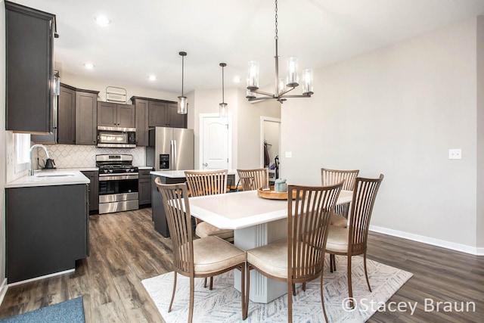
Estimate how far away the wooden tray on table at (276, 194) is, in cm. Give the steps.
Opposite edges: (257, 192), (296, 193)
Actual size ~ 32.7 cm
Apparent size = sqrt((296 - 257)**2 + (193 - 192)**2) = 39 px
Focal length ~ 250 px
Distance = focal length * actual size / apparent size = 250 * 32.7 / 39 = 209.6 cm
